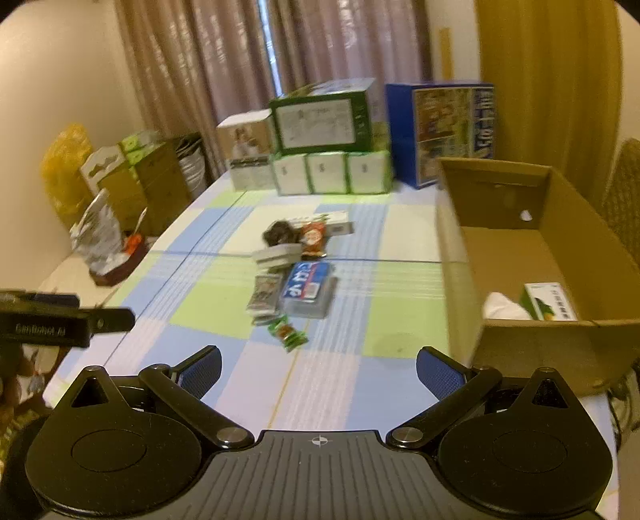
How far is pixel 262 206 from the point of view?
25.60 inches

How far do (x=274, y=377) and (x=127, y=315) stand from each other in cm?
18.7

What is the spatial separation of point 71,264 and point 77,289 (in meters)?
0.35

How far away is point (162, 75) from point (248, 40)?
656 mm

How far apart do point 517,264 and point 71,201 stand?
1.85m

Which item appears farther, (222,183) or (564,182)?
(222,183)

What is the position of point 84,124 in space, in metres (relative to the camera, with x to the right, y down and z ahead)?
(-1.447, -0.943, 1.247)

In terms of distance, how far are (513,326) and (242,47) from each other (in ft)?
5.65

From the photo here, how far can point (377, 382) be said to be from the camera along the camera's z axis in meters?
0.30

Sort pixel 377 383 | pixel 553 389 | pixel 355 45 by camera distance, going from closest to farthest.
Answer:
pixel 553 389, pixel 377 383, pixel 355 45

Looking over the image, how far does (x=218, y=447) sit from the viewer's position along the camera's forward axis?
0.175 feet

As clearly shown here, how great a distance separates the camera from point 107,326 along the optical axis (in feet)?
0.55

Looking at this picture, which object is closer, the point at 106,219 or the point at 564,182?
the point at 564,182

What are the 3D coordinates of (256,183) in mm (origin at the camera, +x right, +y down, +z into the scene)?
(-151, -230, 699)

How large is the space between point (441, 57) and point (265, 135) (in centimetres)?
79.0

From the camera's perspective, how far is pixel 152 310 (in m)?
0.45

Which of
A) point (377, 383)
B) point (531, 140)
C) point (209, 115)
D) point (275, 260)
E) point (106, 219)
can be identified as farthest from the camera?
point (209, 115)

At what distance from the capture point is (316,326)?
1.238 ft

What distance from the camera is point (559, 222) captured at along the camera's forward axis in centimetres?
35.7

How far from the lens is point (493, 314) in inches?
11.04

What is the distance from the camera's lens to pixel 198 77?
1.34m

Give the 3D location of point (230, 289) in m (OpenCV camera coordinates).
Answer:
(-0.139, 0.019, 0.458)

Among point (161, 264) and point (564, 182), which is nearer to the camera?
point (564, 182)
